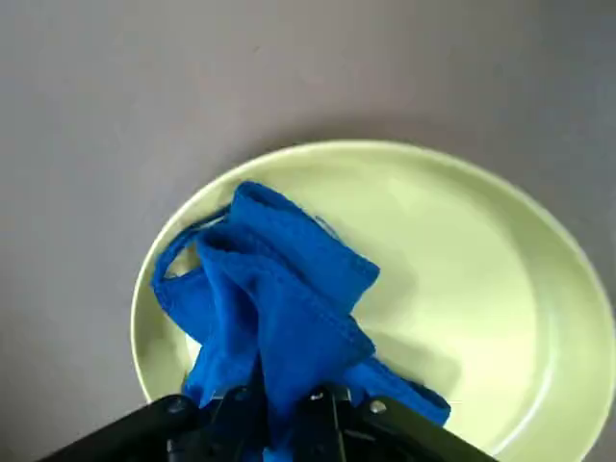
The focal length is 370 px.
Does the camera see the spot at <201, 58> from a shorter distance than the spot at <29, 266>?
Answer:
yes
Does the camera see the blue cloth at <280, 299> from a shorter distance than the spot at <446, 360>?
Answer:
yes
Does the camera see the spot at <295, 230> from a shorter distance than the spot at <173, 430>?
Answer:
no
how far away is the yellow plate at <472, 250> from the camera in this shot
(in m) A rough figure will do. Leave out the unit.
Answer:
0.14
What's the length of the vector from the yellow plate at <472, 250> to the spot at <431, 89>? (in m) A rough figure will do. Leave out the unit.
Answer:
0.06
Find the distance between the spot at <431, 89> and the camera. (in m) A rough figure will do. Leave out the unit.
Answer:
0.12
